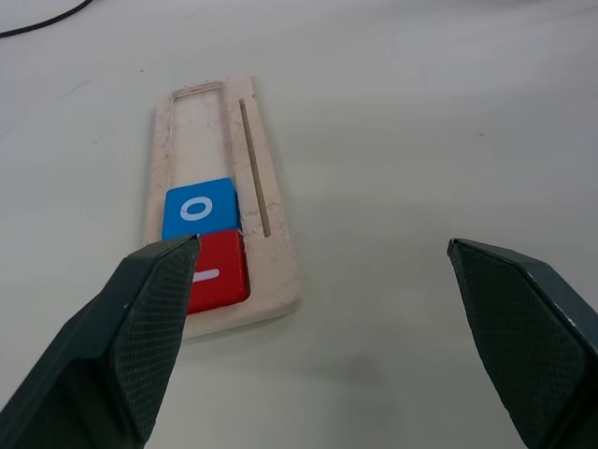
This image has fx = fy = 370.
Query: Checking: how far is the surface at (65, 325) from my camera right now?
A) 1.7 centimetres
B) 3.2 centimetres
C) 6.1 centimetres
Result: C
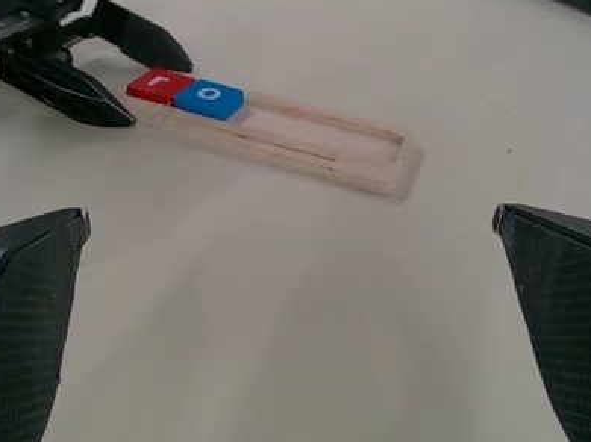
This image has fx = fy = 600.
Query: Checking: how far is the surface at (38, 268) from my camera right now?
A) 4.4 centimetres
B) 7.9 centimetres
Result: B
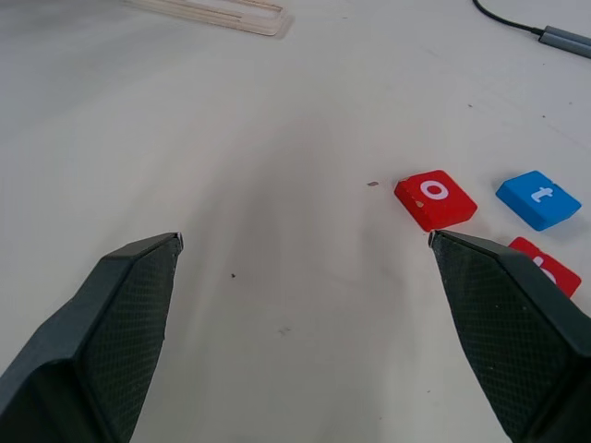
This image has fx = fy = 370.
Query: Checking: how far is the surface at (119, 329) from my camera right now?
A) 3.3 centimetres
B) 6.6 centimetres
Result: B
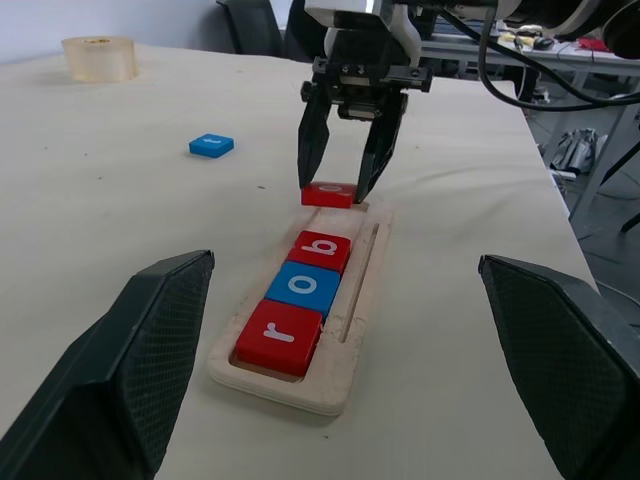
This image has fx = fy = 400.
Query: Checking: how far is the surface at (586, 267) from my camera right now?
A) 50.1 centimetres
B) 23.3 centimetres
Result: B
